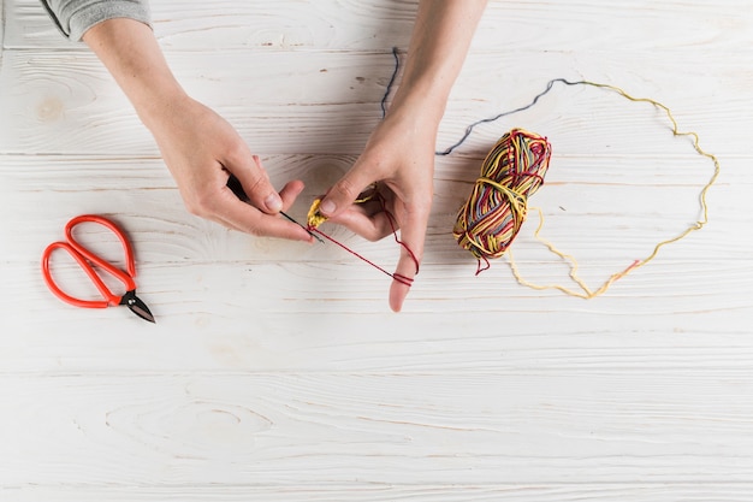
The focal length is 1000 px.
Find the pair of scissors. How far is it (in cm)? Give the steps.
Pixel: (101, 265)
Opposite edges: (65, 238), (154, 322)
Span in the image = sqrt((154 - 65)^2 + (322 - 238)^2) = 122 px
Actual span ≈ 11.2 cm
Depth = focal length * actual span / span in the image = 1000 * 11.2 / 122 = 91.8 cm
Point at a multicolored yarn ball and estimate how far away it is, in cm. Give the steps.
Pixel: (502, 194)
Opposite edges: (476, 272), (532, 133)
Span in the image = sqrt((532 - 476)^2 + (272 - 133)^2) = 150 px
Actual span ≈ 13.5 cm
Depth = focal length * actual span / span in the image = 1000 * 13.5 / 150 = 90.0 cm
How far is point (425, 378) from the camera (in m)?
0.931
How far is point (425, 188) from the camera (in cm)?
87.5
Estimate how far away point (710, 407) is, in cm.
93.9
